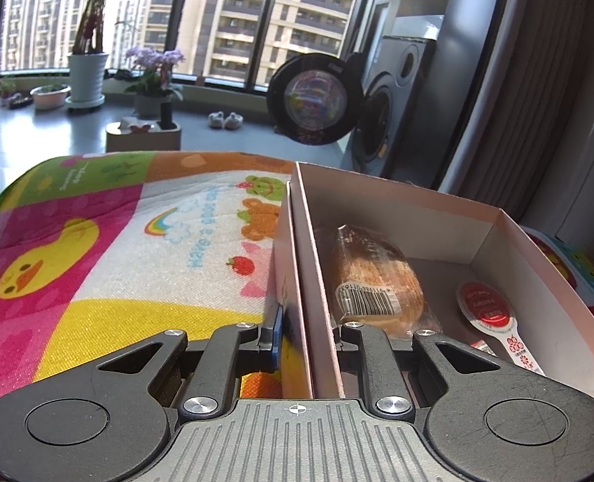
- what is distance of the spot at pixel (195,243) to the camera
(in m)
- Roughly 0.229 metres from the viewpoint.
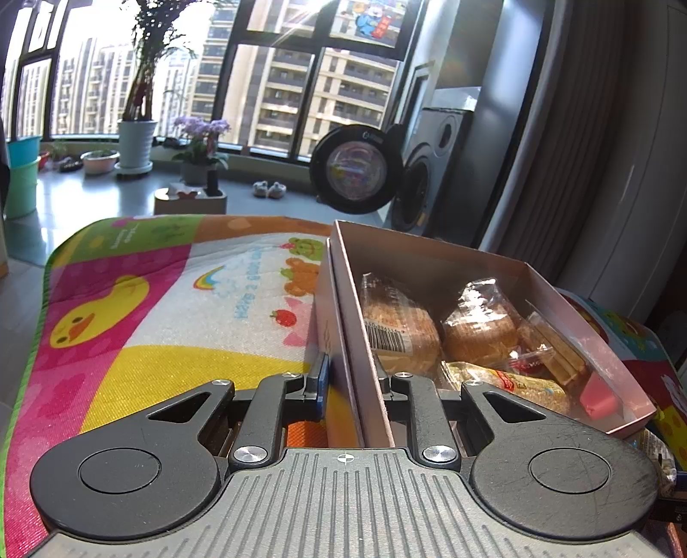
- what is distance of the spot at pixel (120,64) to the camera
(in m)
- Roughly 1.801 metres from the viewpoint.
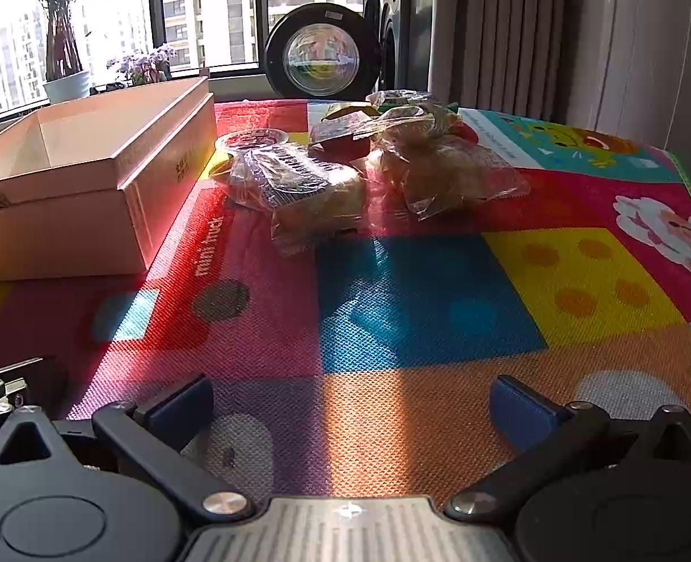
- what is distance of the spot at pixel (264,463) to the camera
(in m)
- Roughly 0.133 metres from the viewpoint.
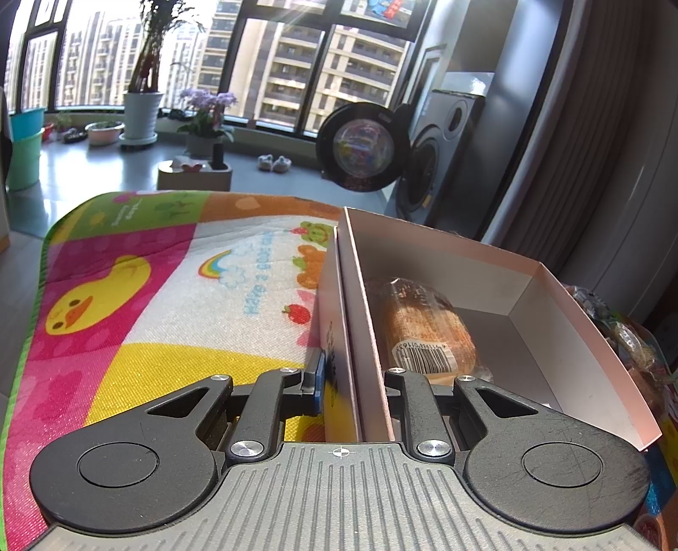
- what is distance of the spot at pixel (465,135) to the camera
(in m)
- Roughly 1.045 metres from the viewpoint.
